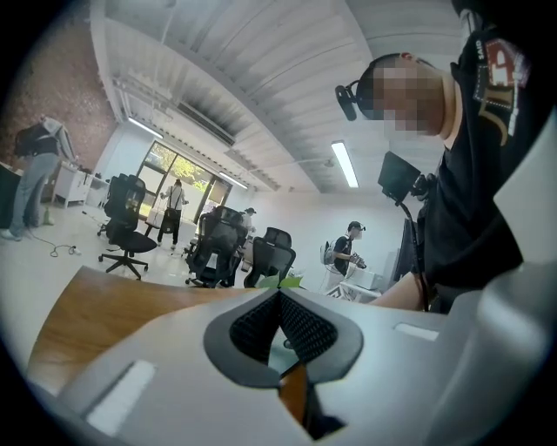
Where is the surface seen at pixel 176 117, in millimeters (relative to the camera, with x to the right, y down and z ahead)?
(-2050, -2107, 1803)

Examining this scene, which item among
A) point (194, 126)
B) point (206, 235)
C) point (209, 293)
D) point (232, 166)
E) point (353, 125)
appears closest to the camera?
point (209, 293)

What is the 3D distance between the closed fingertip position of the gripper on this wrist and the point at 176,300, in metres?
0.444

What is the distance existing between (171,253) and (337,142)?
351.1 cm

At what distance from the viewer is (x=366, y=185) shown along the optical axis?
9.100ft

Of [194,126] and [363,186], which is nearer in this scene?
[194,126]

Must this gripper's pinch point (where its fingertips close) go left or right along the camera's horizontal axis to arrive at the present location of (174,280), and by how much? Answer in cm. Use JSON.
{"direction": "left", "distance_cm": 145.8}

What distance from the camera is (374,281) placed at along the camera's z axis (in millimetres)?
1597

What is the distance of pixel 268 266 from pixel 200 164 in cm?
493.1

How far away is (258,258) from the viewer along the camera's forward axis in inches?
56.54

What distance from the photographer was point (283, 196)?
4.564 m

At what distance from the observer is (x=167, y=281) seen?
1332 mm

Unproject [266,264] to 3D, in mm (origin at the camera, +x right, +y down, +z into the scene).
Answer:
(-128, 458, 1383)

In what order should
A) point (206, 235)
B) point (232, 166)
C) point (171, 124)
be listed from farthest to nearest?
point (232, 166) → point (171, 124) → point (206, 235)

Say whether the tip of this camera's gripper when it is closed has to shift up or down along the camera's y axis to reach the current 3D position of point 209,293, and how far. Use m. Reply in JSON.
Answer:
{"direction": "down", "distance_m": 0.239}

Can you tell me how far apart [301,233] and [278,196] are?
173.2 centimetres

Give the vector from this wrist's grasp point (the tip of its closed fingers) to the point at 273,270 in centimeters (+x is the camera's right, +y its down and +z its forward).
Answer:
(-6.0, 46.0, 123.6)

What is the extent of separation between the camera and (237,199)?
5336 mm

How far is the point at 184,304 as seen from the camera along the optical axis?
0.327 metres

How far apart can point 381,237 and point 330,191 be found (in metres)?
1.838

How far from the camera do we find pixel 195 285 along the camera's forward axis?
62.74 inches

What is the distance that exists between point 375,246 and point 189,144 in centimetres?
614.1

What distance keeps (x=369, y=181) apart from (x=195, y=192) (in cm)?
560.3

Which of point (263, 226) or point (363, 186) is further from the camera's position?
point (263, 226)

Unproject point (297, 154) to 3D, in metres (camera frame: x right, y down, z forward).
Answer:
(0.400, -1.457, 2.637)

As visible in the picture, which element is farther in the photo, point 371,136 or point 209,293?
point 371,136

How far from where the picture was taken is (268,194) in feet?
16.528
